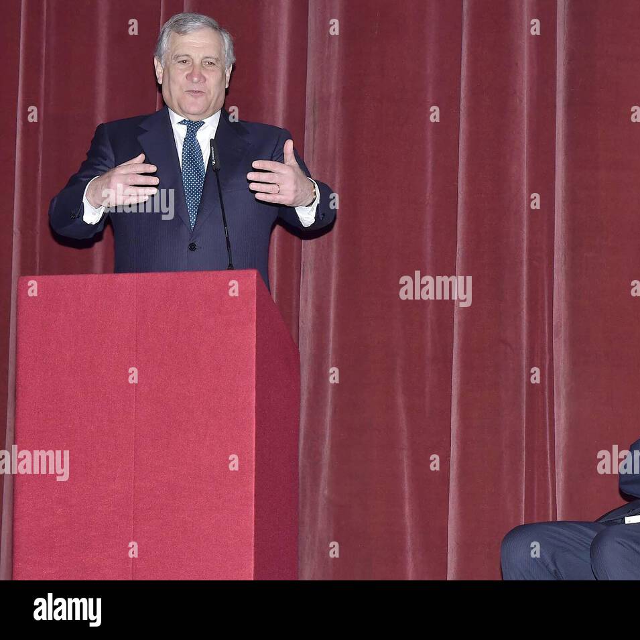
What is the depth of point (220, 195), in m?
2.445
